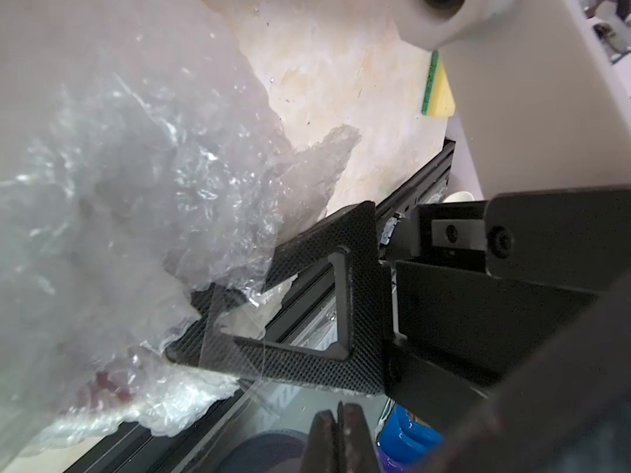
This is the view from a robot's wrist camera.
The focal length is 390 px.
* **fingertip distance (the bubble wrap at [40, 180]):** 8 centimetres
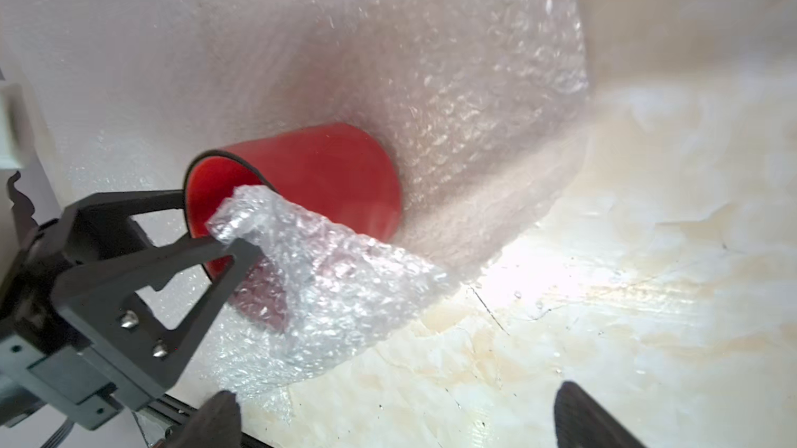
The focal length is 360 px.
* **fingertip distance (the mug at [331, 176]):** 11 centimetres
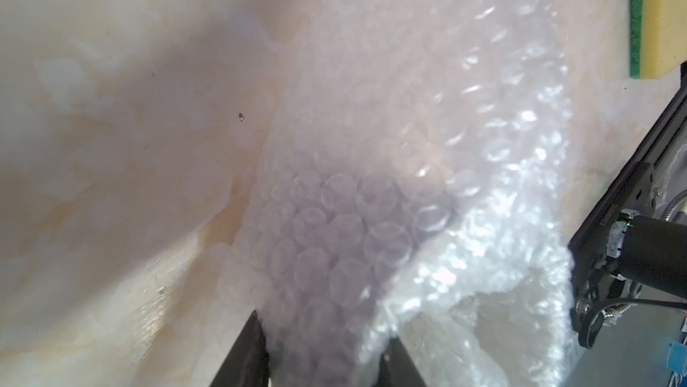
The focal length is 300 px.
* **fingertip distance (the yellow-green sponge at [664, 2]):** 43 centimetres
